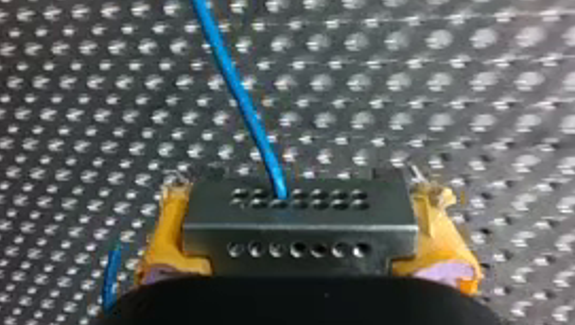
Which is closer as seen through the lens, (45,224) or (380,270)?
(380,270)

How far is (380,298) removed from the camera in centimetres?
8.2

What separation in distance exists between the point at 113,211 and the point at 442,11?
23.8cm

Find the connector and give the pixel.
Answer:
(295, 204)

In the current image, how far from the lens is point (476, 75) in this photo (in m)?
0.301

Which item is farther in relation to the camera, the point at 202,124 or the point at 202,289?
the point at 202,124

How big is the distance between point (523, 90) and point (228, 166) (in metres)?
0.165

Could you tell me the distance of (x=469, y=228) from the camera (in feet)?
1.075

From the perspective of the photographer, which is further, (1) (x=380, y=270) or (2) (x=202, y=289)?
(1) (x=380, y=270)

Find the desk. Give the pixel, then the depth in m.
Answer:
[539, 71], 0.290 m

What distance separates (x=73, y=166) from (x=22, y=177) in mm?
44

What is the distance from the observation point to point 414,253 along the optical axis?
0.116m

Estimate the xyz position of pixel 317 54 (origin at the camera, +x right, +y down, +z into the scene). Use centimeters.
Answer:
(1.5, -5.5, 32.5)

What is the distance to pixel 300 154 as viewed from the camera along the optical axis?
1.141 ft

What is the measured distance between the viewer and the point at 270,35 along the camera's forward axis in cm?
33.0

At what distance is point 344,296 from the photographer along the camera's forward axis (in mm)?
83

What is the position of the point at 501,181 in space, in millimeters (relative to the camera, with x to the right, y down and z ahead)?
(106, 9, 314)

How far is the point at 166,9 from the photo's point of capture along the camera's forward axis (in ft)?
1.129

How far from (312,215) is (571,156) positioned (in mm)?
221
